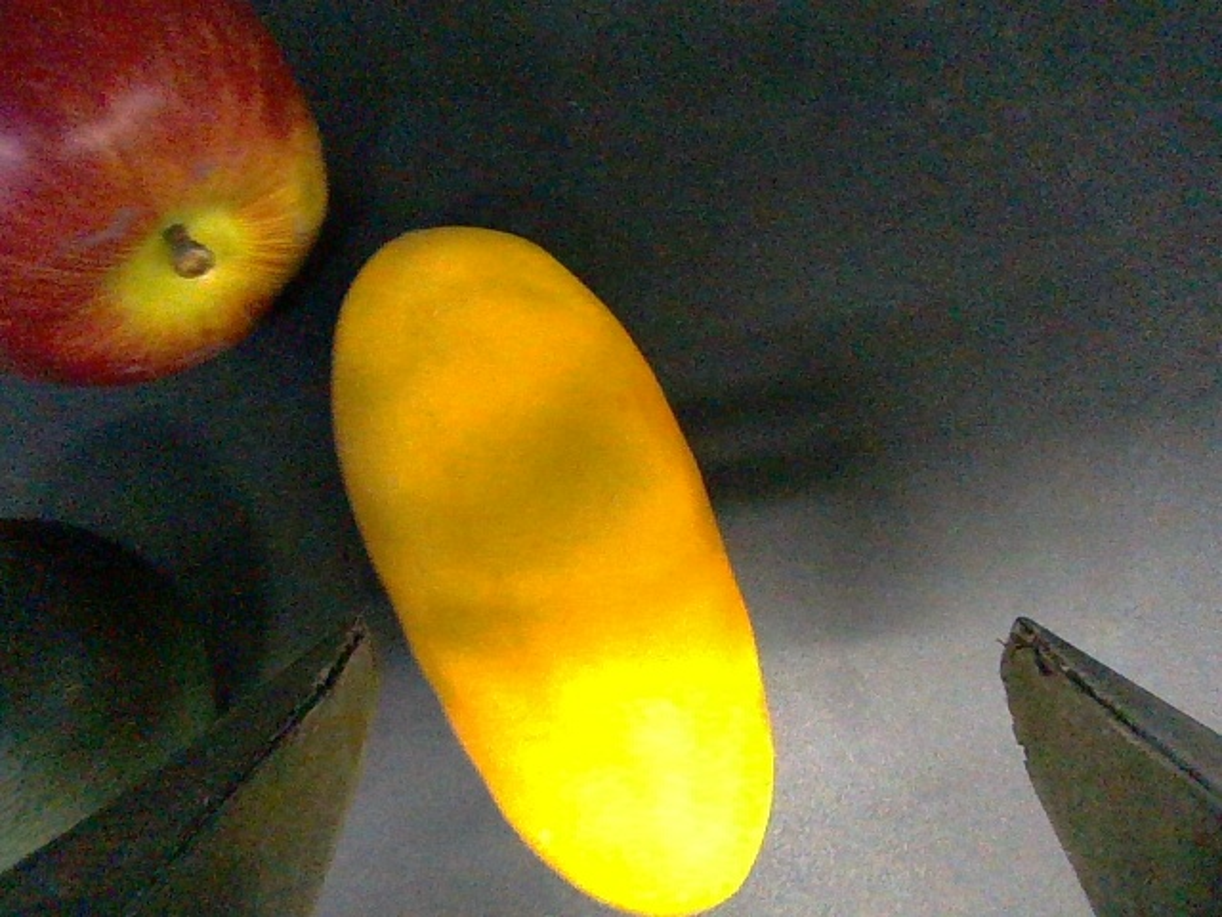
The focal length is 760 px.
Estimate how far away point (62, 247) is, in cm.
10.2
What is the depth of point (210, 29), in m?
0.105
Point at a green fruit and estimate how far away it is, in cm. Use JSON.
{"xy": [77, 669], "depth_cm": 11.7}
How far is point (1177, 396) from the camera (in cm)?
15.0
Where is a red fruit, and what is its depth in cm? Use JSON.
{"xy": [134, 172], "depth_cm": 10.2}
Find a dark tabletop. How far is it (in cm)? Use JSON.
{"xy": [993, 287], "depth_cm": 15.2}
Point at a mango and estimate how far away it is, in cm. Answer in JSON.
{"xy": [545, 554], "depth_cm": 10.8}
